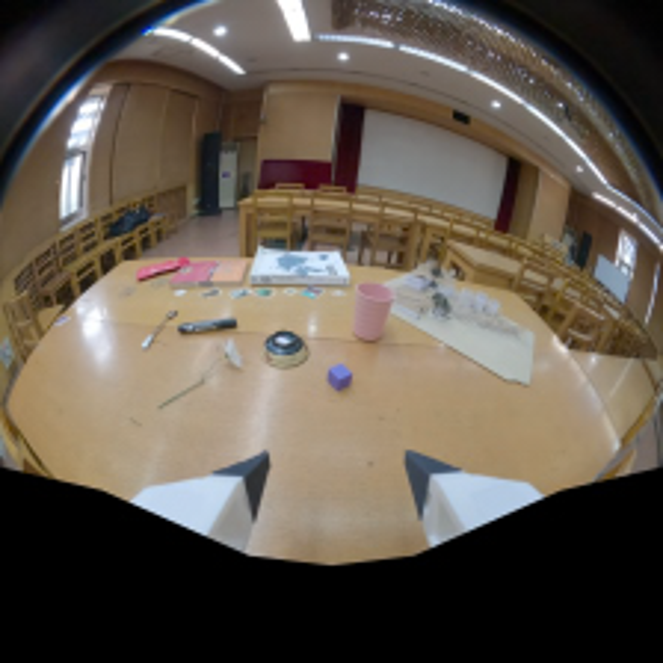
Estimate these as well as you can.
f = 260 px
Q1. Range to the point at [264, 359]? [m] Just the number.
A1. 0.474

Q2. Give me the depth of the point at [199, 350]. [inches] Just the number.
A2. 18.5

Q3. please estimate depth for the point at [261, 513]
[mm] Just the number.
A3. 247

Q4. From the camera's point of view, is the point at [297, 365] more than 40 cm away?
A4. yep

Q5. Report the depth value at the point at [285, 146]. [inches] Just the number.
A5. 182.2

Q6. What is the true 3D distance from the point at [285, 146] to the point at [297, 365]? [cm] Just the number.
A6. 603.9

